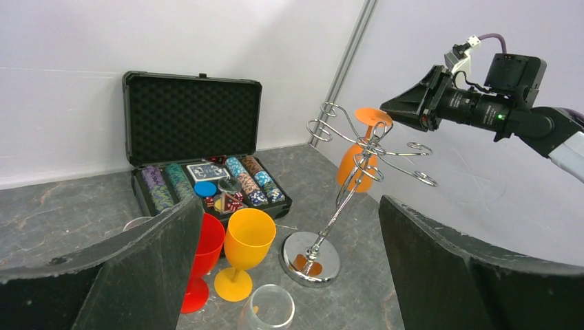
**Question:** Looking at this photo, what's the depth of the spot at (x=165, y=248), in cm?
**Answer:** 10 cm

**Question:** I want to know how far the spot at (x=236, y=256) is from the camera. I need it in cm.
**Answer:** 48 cm

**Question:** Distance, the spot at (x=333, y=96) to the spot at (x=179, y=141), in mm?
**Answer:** 588 mm

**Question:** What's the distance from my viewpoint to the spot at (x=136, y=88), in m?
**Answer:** 0.63 m

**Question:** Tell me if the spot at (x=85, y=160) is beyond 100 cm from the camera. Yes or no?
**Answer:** no

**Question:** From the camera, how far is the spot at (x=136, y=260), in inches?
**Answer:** 3 in

